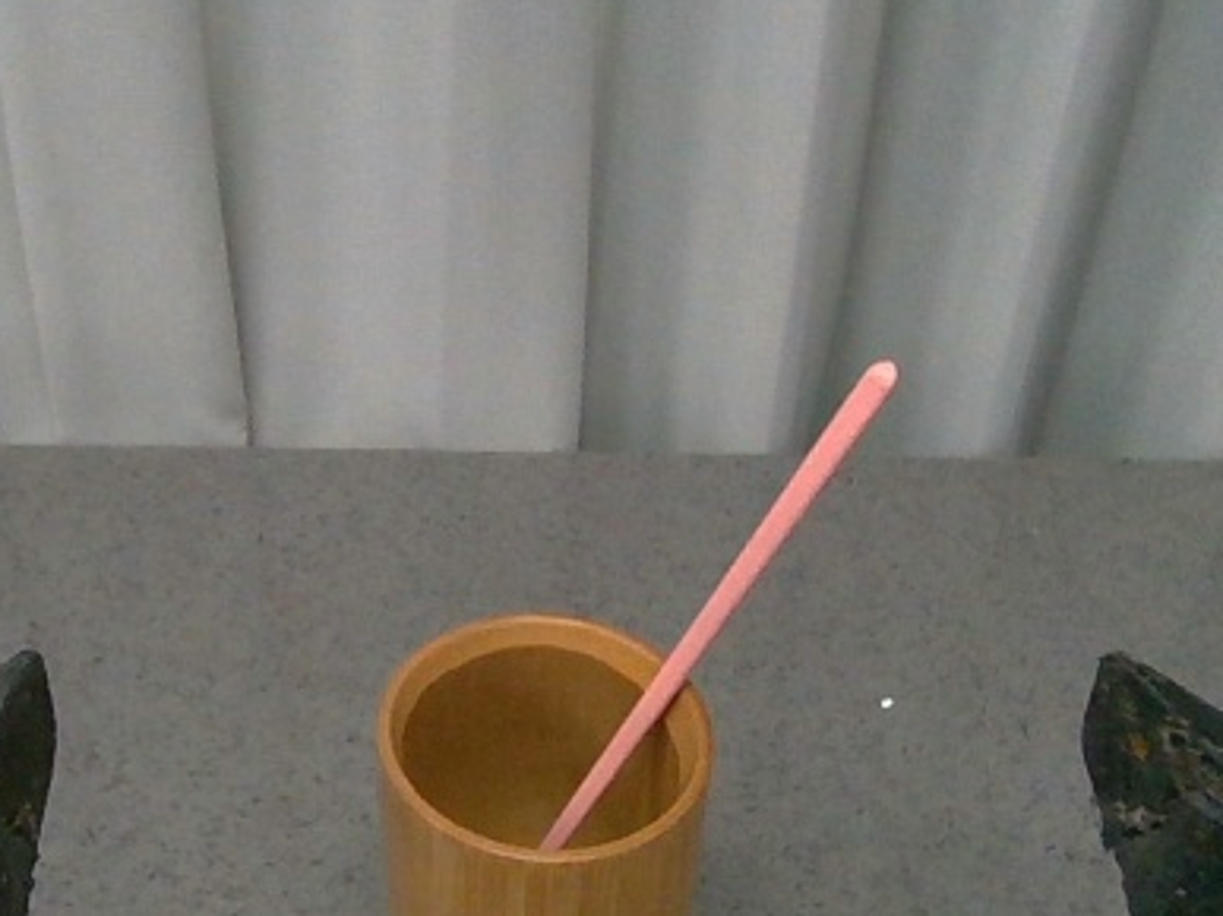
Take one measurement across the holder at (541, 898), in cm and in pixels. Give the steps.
Physical size ≈ 7.4 cm
Opposite edges: (390, 881), (693, 881)
Apparent size = 693 - 390 = 303 px
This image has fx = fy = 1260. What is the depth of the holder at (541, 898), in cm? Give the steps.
Distance from the camera = focal length · physical size / apparent size = 1260 · 7.4 / 303 = 30.8 cm
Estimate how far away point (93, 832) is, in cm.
44.0
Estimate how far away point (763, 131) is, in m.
0.577
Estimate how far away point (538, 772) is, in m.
0.357
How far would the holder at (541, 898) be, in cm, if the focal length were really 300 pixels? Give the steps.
Distance from the camera = focal length · physical size / apparent size = 300 · 7.4 / 303 = 7.3 cm
